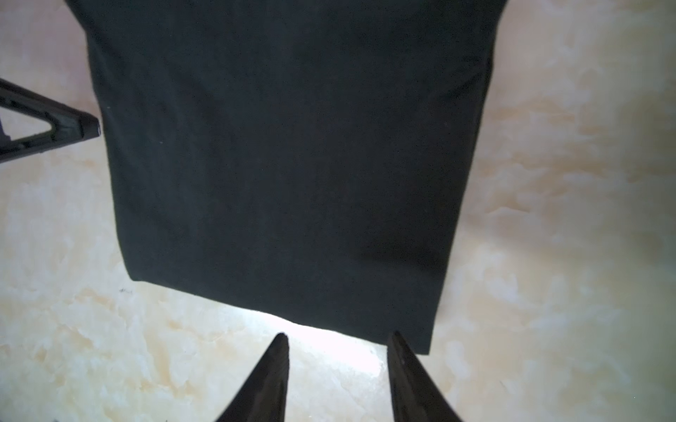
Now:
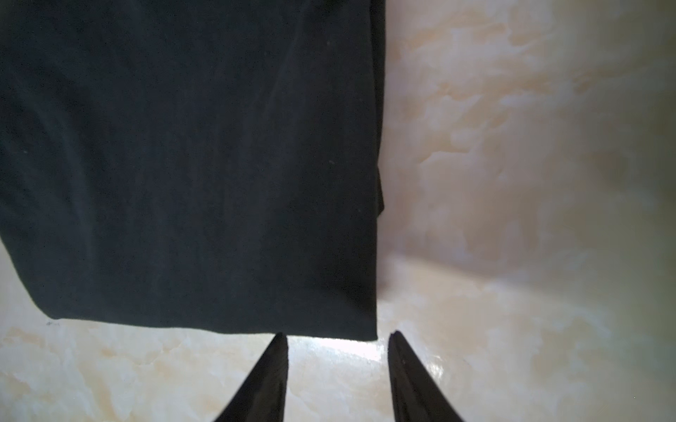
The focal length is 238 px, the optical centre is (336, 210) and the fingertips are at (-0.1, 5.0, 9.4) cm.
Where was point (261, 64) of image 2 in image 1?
[378, 119]
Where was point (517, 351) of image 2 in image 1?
[548, 381]
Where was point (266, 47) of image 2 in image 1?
[386, 109]
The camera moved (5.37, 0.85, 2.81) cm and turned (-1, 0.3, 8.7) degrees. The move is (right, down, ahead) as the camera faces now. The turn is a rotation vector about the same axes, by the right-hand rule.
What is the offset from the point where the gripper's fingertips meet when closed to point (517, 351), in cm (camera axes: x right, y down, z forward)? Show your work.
Same point in image 1: (548, 381)
Lens distortion: small
Without the rotation = (548, 381) rotated by (1, -0.3, -8.7) degrees = (566, 341)
Disparity in x = 566 - 517 = 49 px
Pixels from centre = 566 - 336 = 230 px
Depth = (focal length * move right - pixels from centre * move ahead) / disparity = (238 * 5.37 - 230 * 2.81) / 49 = (1278.06 - 646.3) / 49 = 631.76 / 49 = 12.9 cm
Right of the camera ≈ 9.8 cm
Down from the camera ≈ 7.2 cm
Offset = (right, down, depth) - fingertips = (9.8, 7.2, 12.9) - (-0.1, 5.0, 9.4) = (9.9, 2.2, 3.5) cm
Between the fingers? no
